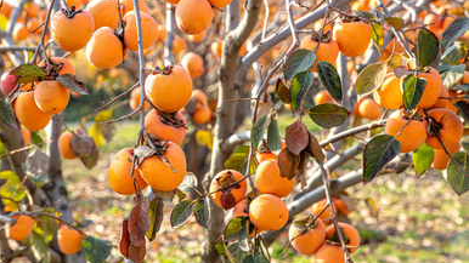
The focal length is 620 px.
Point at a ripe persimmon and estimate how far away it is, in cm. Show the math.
Location: (164, 170)
Edge pixels: (147, 183), (184, 152)
Span in the image = sqrt((184 - 147)^2 + (183 - 152)^2) = 48 px
Real span ≈ 7.0 cm
Depth = focal length * real span / span in the image = 620 * 7.0 / 48 = 90.4 cm
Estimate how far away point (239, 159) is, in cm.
128.4
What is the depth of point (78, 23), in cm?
103.1
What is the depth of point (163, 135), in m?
0.994
